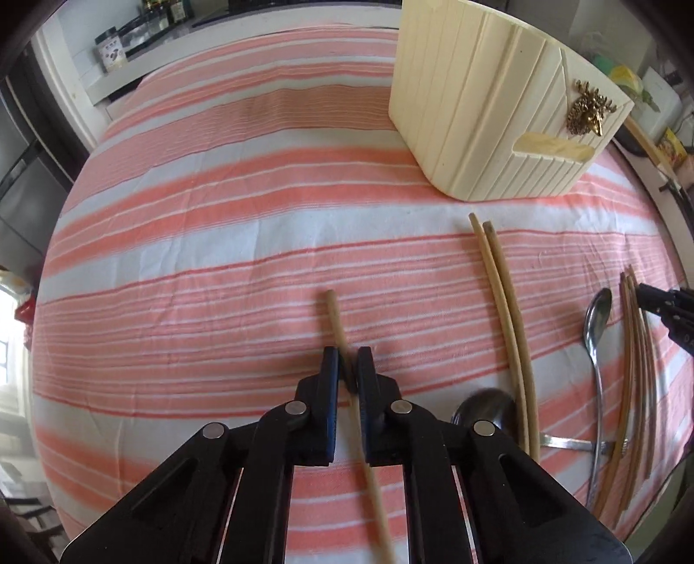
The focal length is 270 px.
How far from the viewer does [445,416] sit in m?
0.114

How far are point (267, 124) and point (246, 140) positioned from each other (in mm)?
24

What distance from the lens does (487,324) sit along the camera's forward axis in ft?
0.431

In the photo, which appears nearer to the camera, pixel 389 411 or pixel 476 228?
pixel 389 411

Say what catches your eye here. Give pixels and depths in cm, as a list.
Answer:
- cream ribbed utensil holder (490, 109): 9.6 cm
- single chopstick (334, 319): 13.1 cm
- striped cloth (217, 243): 14.5 cm

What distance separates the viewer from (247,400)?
11.5cm

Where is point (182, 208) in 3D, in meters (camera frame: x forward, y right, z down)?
(0.154, -0.111, -0.054)

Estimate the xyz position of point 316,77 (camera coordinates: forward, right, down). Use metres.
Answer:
(0.225, -0.031, -0.228)

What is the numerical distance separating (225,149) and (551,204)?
0.889 feet

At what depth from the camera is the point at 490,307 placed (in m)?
0.135

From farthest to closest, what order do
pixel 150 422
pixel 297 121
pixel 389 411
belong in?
pixel 297 121, pixel 150 422, pixel 389 411

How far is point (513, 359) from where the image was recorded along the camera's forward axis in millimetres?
120

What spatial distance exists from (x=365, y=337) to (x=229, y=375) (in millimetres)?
70

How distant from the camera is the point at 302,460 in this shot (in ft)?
0.221

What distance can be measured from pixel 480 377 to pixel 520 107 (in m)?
0.140

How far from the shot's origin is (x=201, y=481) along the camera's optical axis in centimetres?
4.8

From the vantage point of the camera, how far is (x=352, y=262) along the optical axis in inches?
5.61

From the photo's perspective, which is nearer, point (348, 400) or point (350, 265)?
point (348, 400)
